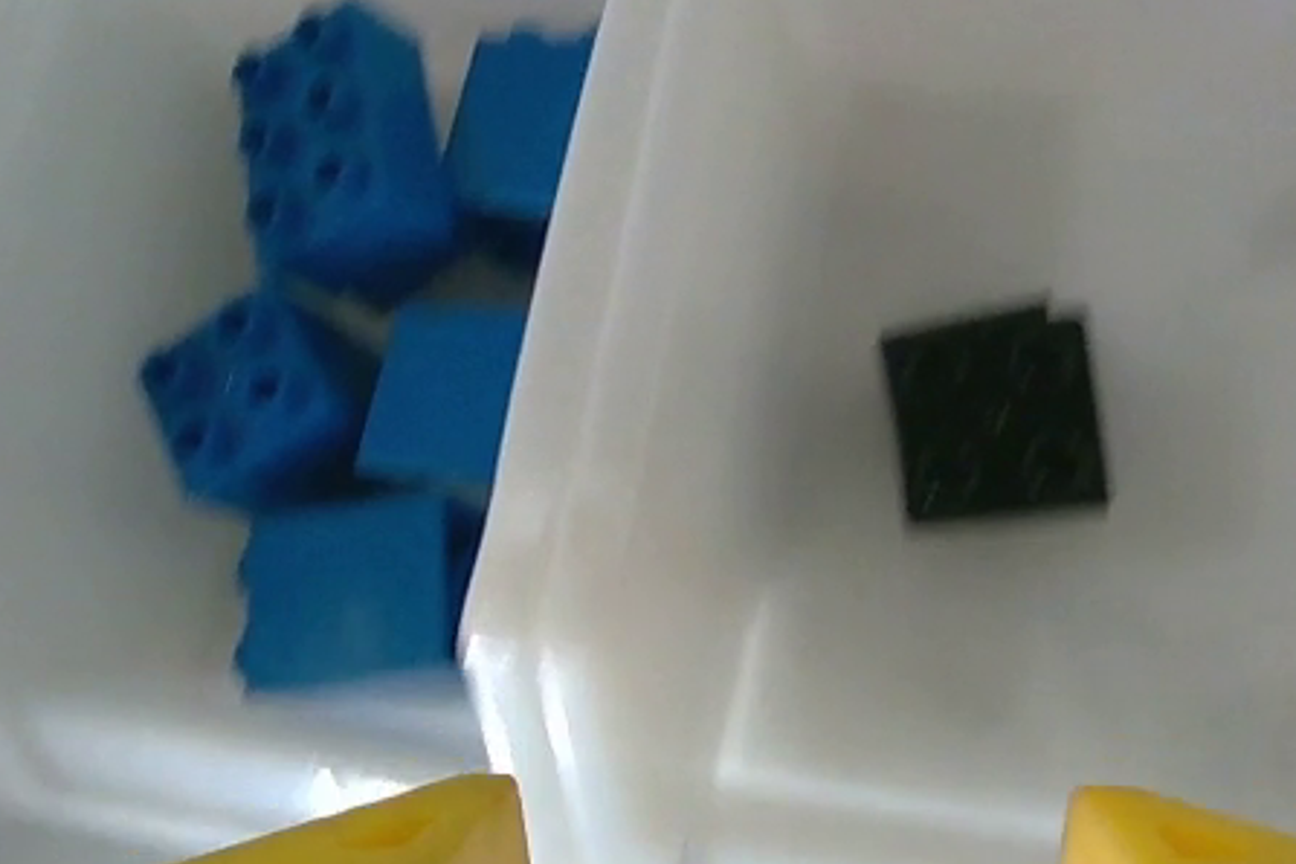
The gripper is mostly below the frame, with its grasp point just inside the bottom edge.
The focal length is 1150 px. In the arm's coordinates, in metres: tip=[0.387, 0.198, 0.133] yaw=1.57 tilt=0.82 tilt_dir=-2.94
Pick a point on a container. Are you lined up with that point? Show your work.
Container: pixel (1184, 44)
Going straight down, the gripper lands at: (904, 841)
Offset right in the picture ≈ 0.055 m
Offset up in the picture ≈ 0.140 m
Picture right, in the arm's axes = (cos(yaw), sin(yaw)) = (cos(1.57), sin(1.57)) = (0.001, 1.000)
Picture up, in the arm's axes = (-sin(yaw), cos(yaw)) = (-1.000, 0.001)
Move = offset right × picture right + offset up × picture up = 0.055 × (0.001, 1.000) + 0.140 × (-1.000, 0.001) = (-0.140, 0.055) m
Goal = tip + move = (0.387, 0.198) + (-0.140, 0.055) = (0.247, 0.253) m
Distance to move = √((-0.140)² + 0.055²) = 0.150 m
Lined up (within 0.02 m)? 0.150 ≥ 0.02, so no
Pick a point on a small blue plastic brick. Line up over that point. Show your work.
Small blue plastic brick: pixel (256, 398)
Going straight down, the gripper lands at: (904, 841)
Offset right in the picture ≈ -0.115 m
Offset up in the picture ≈ 0.074 m
Picture right, in the arm's axes = (cos(yaw), sin(yaw)) = (cos(1.57), sin(1.57)) = (0.001, 1.000)
Picture up, in the arm's axes = (-sin(yaw), cos(yaw)) = (-1.000, 0.001)
Move = offset right × picture right + offset up × picture up = -0.115 × (0.001, 1.000) + 0.074 × (-1.000, 0.001) = (-0.074, -0.115) m
Goal = tip + move = (0.387, 0.198) + (-0.074, -0.115) = (0.313, 0.083) m
Distance to move = √((-0.074)² + (-0.115)²) = 0.137 m
Already lined up (within 0.02 m)? 0.137 ≥ 0.02, so no
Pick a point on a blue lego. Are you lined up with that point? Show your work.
Blue lego: pixel (355, 581)
Going straight down, the gripper lands at: (904, 841)
Offset right in the picture ≈ -0.096 m
Offset up in the picture ≈ 0.042 m
Picture right, in the arm's axes = (cos(yaw), sin(yaw)) = (cos(1.57), sin(1.57)) = (0.001, 1.000)
Picture up, in the arm's axes = (-sin(yaw), cos(yaw)) = (-1.000, 0.001)
Move = offset right × picture right + offset up × picture up = -0.096 × (0.001, 1.000) + 0.042 × (-1.000, 0.001) = (-0.042, -0.096) m
Goal = tip + move = (0.387, 0.198) + (-0.042, -0.096) = (0.345, 0.102) m
Distance to move = √((-0.042)² + (-0.096)²) = 0.105 m
Lined up (within 0.02 m)? 0.105 ≥ 0.02, so no
